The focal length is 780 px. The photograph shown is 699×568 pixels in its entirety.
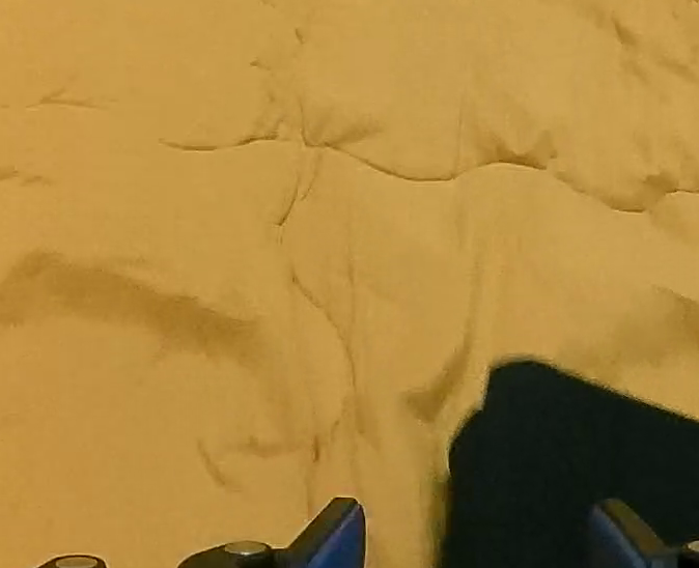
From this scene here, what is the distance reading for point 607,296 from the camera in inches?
12.26

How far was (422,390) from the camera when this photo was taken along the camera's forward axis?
26.0cm

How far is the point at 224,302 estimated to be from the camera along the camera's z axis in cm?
26.4

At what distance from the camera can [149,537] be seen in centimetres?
20.4

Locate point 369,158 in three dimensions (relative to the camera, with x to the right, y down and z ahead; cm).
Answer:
(0.8, -5.5, 34.2)

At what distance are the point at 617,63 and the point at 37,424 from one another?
41.5cm

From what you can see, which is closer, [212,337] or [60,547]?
[60,547]

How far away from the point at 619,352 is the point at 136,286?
0.183 meters

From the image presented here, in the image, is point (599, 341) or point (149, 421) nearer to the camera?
point (149, 421)

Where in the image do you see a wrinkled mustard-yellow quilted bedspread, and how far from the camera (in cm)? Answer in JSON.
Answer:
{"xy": [266, 76], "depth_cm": 37.0}

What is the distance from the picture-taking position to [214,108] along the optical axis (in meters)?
0.342

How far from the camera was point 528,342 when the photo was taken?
0.285 metres

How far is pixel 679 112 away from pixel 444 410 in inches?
11.88

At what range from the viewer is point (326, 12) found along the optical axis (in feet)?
1.418

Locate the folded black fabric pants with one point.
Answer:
[681, 480]

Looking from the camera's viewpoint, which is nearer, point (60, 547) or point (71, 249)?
point (60, 547)

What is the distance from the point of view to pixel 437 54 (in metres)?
0.423

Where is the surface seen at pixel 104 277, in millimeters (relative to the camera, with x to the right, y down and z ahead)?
(-84, -3, 258)

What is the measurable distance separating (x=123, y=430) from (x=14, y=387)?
0.038 metres
